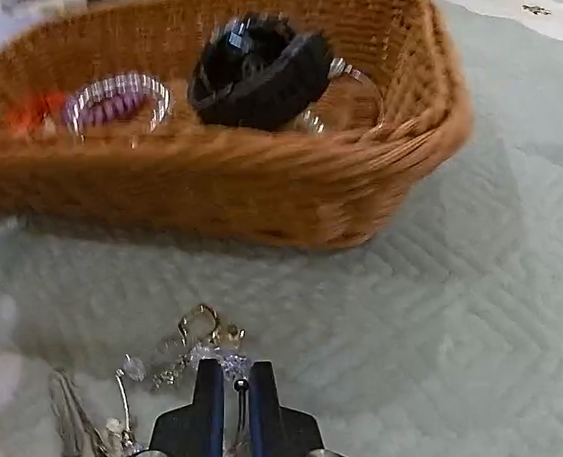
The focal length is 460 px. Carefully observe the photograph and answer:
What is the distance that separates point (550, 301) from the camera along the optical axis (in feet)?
0.481

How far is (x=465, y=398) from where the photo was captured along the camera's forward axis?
0.412 feet

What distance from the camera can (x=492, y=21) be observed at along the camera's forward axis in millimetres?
375

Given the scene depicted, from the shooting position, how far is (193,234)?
19.0 cm

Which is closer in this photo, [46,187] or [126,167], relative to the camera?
[126,167]

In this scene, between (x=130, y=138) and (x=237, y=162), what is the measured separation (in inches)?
1.47

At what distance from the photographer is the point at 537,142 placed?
22.0 cm

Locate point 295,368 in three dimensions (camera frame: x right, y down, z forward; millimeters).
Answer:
(5, 45, 141)

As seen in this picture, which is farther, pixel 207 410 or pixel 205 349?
pixel 205 349

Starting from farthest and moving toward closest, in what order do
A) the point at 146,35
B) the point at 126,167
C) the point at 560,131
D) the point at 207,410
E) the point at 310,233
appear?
the point at 146,35, the point at 560,131, the point at 310,233, the point at 126,167, the point at 207,410

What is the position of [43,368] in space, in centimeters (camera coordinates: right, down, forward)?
(-8.9, 5.2, 14.8)

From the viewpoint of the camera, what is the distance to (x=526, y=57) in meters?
0.307

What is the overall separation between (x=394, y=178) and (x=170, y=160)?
0.062 meters

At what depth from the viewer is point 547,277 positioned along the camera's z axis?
154mm

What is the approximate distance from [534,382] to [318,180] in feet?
0.314

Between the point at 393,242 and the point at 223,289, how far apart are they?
69 mm

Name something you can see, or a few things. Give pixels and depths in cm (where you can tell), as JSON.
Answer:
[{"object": "purple coil bracelet", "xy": [116, 103]}, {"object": "silver hair clip", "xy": [72, 432], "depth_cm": 12.8}, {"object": "crystal bead bracelet", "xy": [193, 351]}, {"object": "basket", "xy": [208, 188], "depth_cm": 14.4}, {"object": "black watch", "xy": [260, 81], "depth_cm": 16.9}]

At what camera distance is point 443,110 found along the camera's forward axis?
12.5cm
